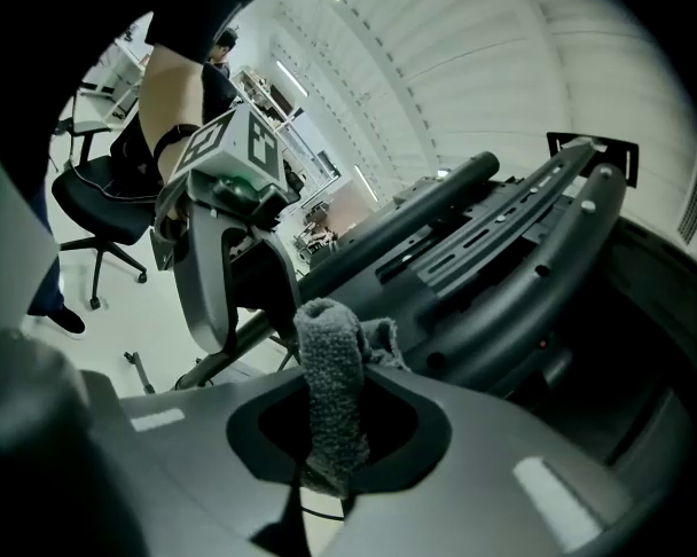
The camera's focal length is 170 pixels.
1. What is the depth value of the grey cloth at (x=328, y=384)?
The grey cloth at (x=328, y=384) sits about 3.0 inches away.
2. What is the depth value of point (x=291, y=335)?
Point (x=291, y=335) sits about 5.7 inches away.
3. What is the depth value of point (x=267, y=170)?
Point (x=267, y=170) sits about 5.2 inches away.
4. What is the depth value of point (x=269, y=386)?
Point (x=269, y=386) sits about 2.5 inches away.
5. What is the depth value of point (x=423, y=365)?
Point (x=423, y=365) sits about 7.0 inches away.
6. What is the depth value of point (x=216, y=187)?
Point (x=216, y=187) sits about 3.9 inches away.
